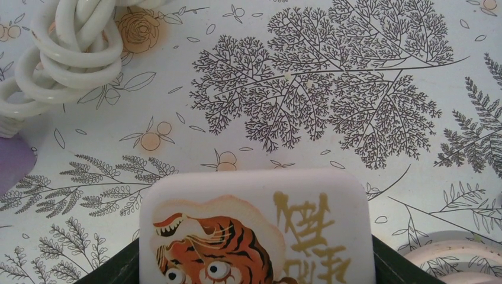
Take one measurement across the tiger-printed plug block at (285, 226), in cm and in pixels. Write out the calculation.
Actual size: about 5.5 cm
Edges: (140, 226), (369, 226)
Apparent size = 369 - 140 = 229 px
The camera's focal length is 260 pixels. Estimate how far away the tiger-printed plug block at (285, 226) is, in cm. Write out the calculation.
Depth = focal length * actual size / apparent size = 260 * 5.5 / 229 = 6.2 cm
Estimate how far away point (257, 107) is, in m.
0.15
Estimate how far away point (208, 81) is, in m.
0.15
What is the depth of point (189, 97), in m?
0.15
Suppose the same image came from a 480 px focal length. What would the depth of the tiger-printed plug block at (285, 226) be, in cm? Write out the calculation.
Depth = focal length * actual size / apparent size = 480 * 5.5 / 229 = 11.5 cm
